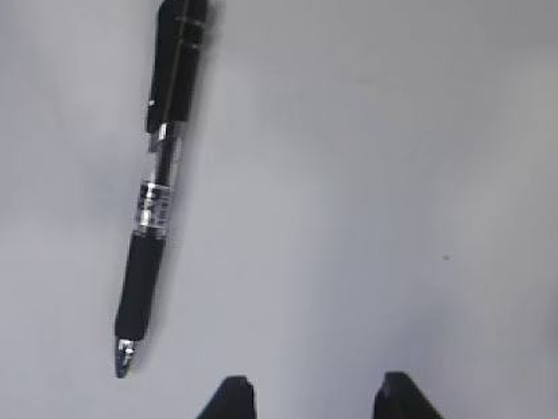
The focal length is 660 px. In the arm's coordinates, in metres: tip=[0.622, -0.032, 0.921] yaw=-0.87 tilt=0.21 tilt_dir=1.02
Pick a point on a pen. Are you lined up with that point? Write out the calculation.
Pen: pixel (182, 12)
Going straight down, the gripper lands at: (324, 248)
Gap right in the picture ≈ -0.049 m
Gap up in the picture ≈ 0.083 m
Picture right, in the arm's axes = (cos(yaw), sin(yaw)) = (cos(-0.87), sin(-0.87)) = (0.645, -0.764)
Picture up, in the arm's axes = (-sin(yaw), cos(yaw)) = (0.764, 0.645)
Move = gap right × picture right + gap up × picture up = -0.049 × (0.645, -0.764) + 0.083 × (0.764, 0.645) = (0.032, 0.091) m
New position = tip + move = (0.622, -0.032) + (0.032, 0.091) = (0.654, 0.059) m
Length of the move = √(0.032² + 0.091²) = 0.096 m
Lined up (within 0.02 m)? 0.096 ≥ 0.02, so no
